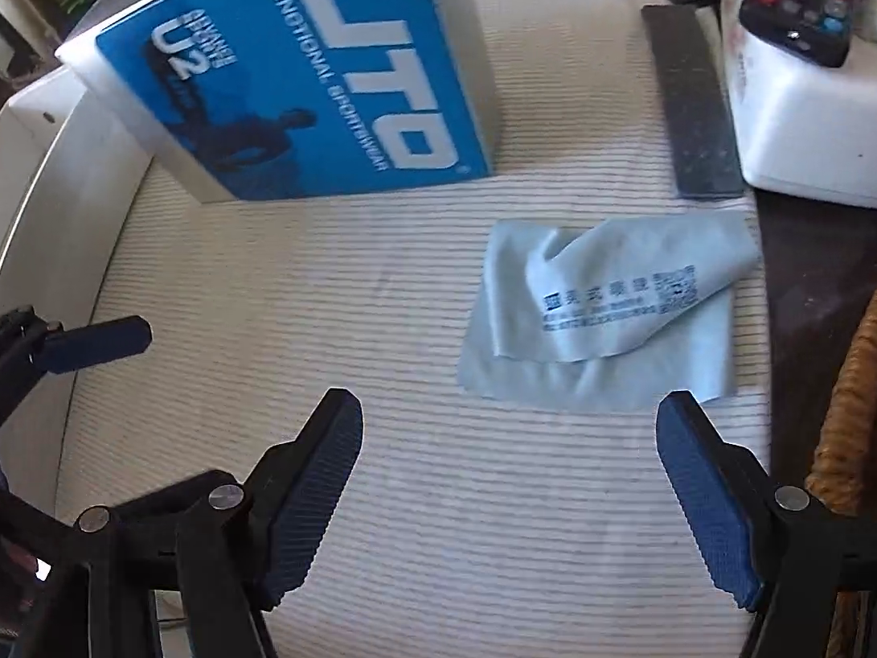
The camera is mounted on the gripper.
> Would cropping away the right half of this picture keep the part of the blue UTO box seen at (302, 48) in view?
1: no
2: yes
2
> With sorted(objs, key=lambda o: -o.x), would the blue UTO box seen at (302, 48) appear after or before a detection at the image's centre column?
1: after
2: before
1
